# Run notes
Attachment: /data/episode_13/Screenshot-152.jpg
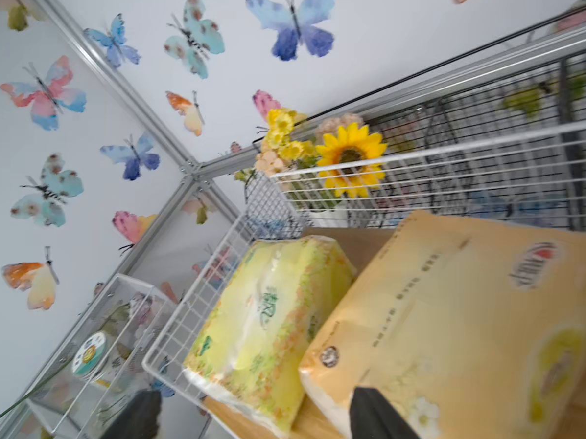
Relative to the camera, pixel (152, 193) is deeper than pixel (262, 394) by 57.9 cm.
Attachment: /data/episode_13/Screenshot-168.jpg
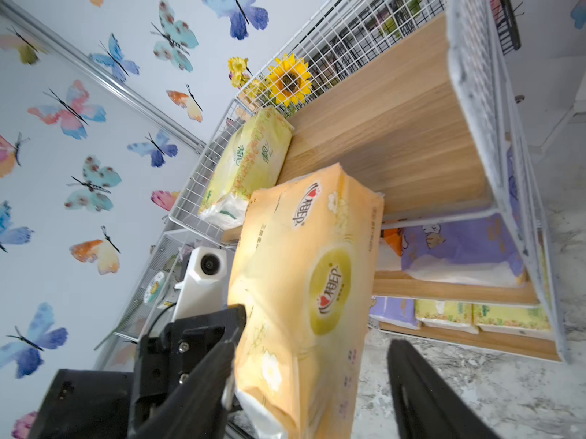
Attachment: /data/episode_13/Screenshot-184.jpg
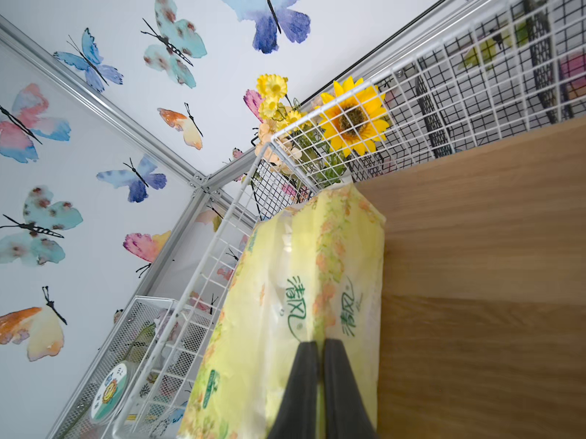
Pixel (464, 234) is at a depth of 12.4 cm.
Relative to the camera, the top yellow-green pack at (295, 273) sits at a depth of 11.5 cm.
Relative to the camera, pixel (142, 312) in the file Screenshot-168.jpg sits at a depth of 63.4 cm.
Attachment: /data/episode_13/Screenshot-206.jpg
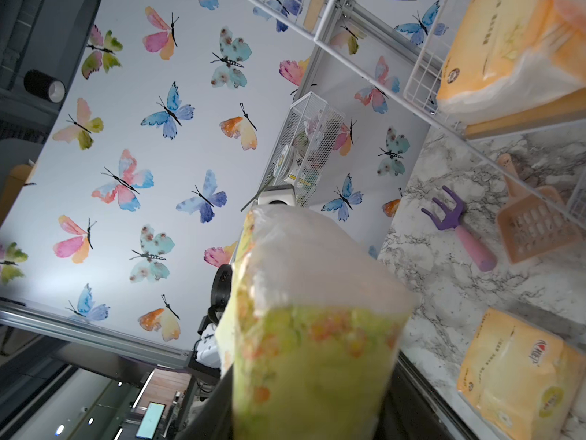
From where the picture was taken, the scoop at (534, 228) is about 35.2 cm away.
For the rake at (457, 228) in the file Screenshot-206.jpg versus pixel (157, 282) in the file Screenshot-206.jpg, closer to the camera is the rake at (457, 228) in the file Screenshot-206.jpg.
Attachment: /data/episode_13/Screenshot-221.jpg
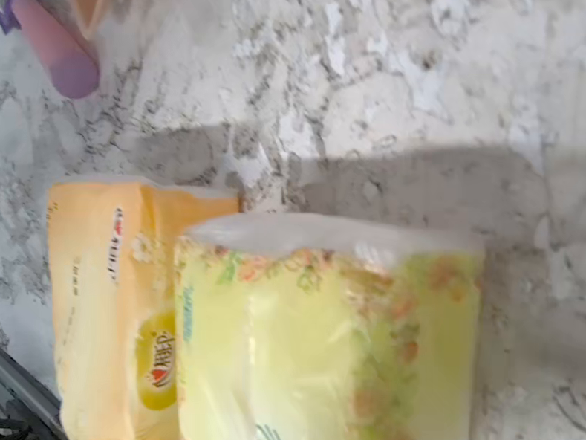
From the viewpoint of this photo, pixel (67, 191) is 23.2 cm away.
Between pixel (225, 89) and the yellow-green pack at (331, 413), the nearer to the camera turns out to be the yellow-green pack at (331, 413).
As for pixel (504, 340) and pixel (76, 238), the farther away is pixel (76, 238).
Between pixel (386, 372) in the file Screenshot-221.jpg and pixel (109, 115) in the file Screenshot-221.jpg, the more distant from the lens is pixel (109, 115) in the file Screenshot-221.jpg.
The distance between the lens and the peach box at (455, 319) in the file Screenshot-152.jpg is 15.9 cm.
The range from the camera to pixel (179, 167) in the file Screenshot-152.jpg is 82.1 cm.
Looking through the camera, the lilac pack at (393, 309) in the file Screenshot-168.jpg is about 46.8 cm away.
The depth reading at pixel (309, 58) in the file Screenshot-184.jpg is 39.1 cm.
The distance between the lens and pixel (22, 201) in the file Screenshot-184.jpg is 50.4 cm.
